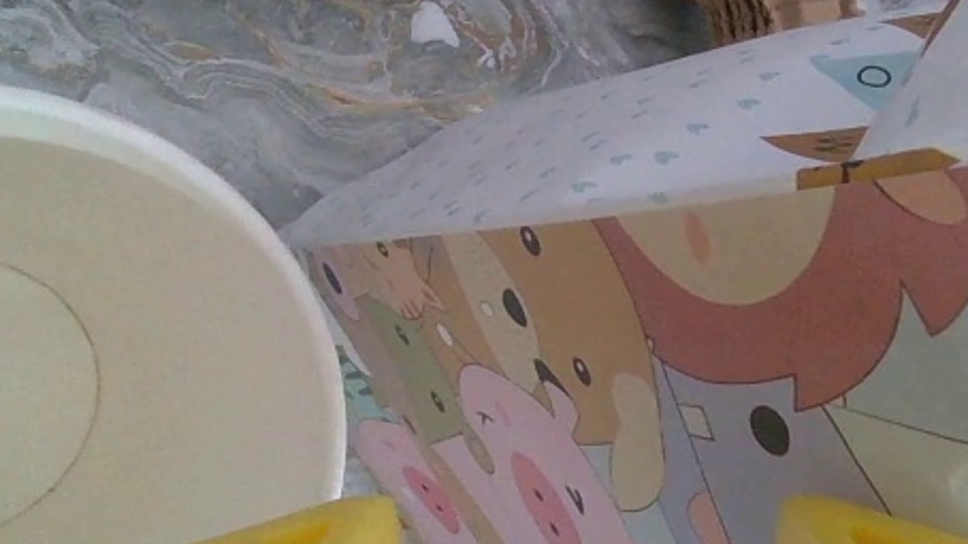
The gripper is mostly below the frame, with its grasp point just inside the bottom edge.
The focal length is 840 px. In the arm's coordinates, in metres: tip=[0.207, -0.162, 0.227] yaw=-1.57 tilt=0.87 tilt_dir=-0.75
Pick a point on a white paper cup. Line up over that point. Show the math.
White paper cup: pixel (111, 376)
Going straight down, the gripper lands at: (154, 419)
Gap right in the image ≈ -0.026 m
Gap up in the image ≈ 0.016 m
Image right, in the arm's axes = (cos(yaw), sin(yaw)) = (cos(-1.57), sin(-1.57)) = (0.001, -1.000)
Image up, in the arm's axes = (-sin(yaw), cos(yaw)) = (1.000, 0.001)
Move = gap right × image right + gap up × image up = -0.026 × (0.001, -1.000) + 0.016 × (1.000, 0.001) = (0.016, 0.026) m
Goal = tip + move = (0.207, -0.162) + (0.016, 0.026) = (0.223, -0.136) m
Length of the move = √(0.016² + 0.026²) = 0.031 m
Lined up before the move (within 0.02 m)? 0.031 ≥ 0.02, so no
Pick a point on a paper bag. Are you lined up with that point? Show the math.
Paper bag: pixel (647, 306)
Going straight down, the gripper lands at: (154, 419)
Gap right in the image ≈ 0.019 m
Gap up in the image ≈ 0.027 m
Image right, in the arm's axes = (cos(yaw), sin(yaw)) = (cos(-1.57), sin(-1.57)) = (0.001, -1.000)
Image up, in the arm's axes = (-sin(yaw), cos(yaw)) = (1.000, 0.001)
Move = gap right × image right + gap up × image up = 0.019 × (0.001, -1.000) + 0.027 × (1.000, 0.001) = (0.027, -0.019) m
Goal = tip + move = (0.207, -0.162) + (0.027, -0.019) = (0.234, -0.181) m
Length of the move = √(0.027² + (-0.019)²) = 0.033 m
Lined up (within 0.02 m)? 0.033 ≥ 0.02, so no
